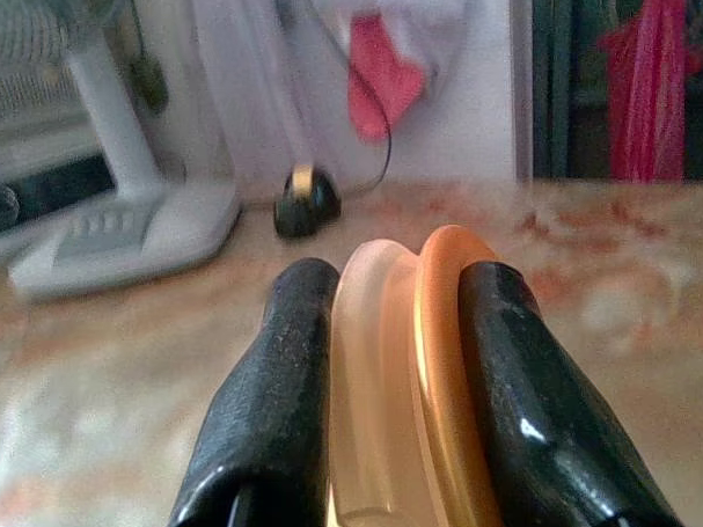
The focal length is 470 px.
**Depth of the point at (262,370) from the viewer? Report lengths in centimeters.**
6.6 cm.

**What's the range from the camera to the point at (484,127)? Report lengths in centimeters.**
71.9 cm.

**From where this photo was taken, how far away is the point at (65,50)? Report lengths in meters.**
0.513 m.

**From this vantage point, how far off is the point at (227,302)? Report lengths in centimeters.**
44.5 cm.

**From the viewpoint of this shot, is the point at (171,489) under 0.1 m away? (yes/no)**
No.

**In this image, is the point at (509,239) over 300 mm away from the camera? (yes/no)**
Yes.

